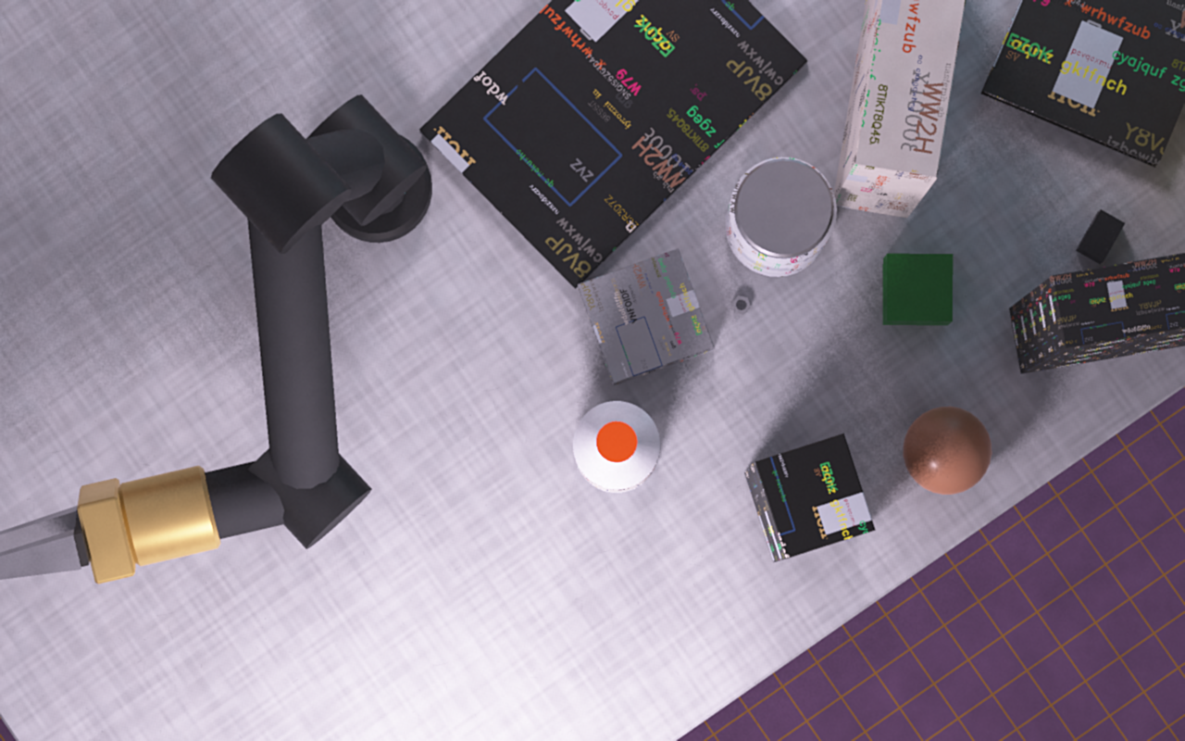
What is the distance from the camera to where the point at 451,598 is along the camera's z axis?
278.9 cm

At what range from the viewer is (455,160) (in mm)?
2800

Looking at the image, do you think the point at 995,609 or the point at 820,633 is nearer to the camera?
the point at 820,633

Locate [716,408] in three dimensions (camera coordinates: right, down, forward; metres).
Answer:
(0.094, 0.029, 2.797)

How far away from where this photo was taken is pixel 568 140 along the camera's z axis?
9.188 feet

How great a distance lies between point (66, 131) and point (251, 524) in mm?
380

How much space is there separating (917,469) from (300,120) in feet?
1.78

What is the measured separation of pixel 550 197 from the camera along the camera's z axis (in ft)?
9.18

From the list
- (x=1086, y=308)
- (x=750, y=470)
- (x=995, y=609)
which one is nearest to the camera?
(x=1086, y=308)

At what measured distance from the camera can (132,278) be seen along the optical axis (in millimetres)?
2807

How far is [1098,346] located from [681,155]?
15.42 inches

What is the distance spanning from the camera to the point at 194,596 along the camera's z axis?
2.79m

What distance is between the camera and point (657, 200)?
110.12 inches

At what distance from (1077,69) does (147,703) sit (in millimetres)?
858

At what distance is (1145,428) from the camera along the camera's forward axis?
3.51 meters

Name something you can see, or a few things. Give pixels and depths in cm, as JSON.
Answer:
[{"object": "block", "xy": [1100, 236], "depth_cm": 278.3}, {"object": "ball", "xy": [947, 450], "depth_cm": 272.7}]

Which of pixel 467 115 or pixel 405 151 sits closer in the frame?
pixel 405 151

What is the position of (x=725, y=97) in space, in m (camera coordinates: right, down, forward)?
(0.102, -0.209, 2.802)
